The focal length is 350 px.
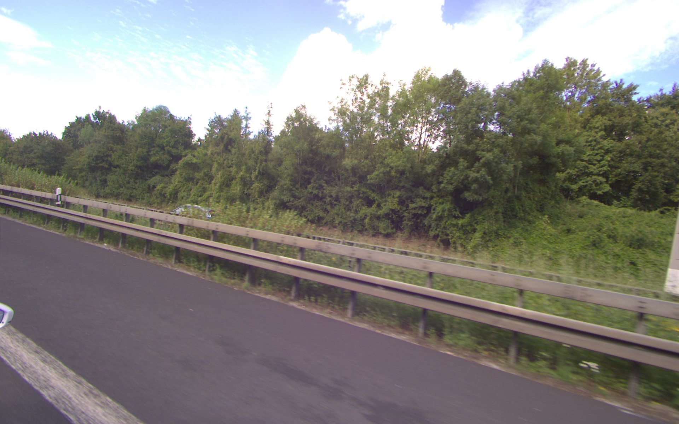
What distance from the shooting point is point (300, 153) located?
34375mm

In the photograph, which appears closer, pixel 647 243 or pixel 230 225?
pixel 230 225

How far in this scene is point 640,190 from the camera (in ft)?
98.0

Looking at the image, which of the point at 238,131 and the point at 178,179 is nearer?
the point at 238,131

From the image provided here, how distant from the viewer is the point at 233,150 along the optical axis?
127 feet

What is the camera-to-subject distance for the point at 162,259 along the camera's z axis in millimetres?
9205

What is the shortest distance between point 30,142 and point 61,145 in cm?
1479

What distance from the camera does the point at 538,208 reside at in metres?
26.5

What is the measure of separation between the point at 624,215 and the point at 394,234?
17830 millimetres

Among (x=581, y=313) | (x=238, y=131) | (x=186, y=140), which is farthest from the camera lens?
(x=186, y=140)

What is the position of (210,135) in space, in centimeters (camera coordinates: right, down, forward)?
(-1535, -977, 4101)

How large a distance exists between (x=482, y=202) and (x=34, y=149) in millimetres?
79609

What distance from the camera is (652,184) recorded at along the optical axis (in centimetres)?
2930

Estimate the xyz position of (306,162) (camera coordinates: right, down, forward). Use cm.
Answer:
(-342, -560, 3428)

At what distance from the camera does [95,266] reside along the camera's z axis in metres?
6.90

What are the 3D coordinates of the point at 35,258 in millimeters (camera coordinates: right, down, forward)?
(-6009, 706, 6868)

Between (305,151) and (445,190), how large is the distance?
41.1 ft

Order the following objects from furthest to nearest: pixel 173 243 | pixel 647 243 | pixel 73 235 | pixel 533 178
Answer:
pixel 533 178 → pixel 647 243 → pixel 73 235 → pixel 173 243

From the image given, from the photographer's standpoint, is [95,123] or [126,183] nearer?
[126,183]

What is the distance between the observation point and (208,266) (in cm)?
840

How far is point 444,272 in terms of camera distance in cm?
539

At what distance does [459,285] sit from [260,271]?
15.2 feet

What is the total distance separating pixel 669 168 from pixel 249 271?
4220cm
